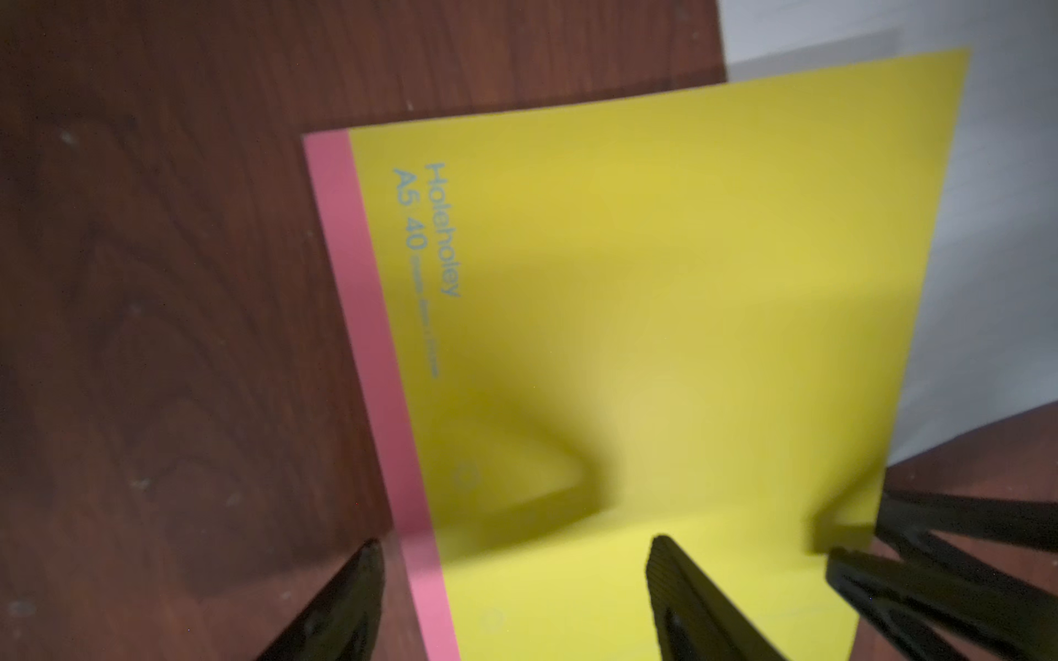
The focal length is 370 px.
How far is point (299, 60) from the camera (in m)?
0.079
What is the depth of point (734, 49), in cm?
8.8
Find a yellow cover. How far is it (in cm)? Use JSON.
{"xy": [658, 286], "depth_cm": 9.6}
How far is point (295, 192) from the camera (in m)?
0.084
